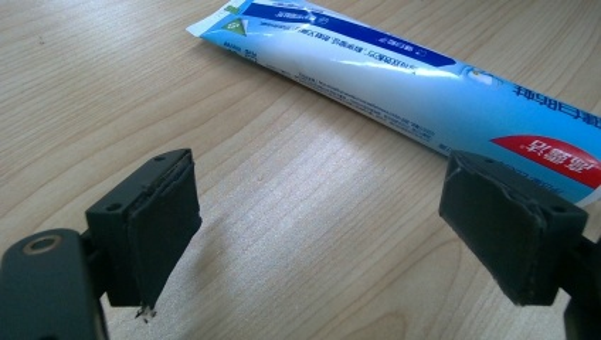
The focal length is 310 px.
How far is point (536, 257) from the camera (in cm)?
6.5
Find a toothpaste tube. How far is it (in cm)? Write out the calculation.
Pixel: (462, 109)
Edge pixels: (389, 124), (420, 45)
Span in the image = √((420 - 389)² + (124 - 45)²) = 85 px
Physical span ≈ 3.5 cm
Depth = focal length · physical span / span in the image = 310 · 3.5 / 85 = 12.8 cm
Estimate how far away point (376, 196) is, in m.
0.13
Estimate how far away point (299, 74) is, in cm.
14.3
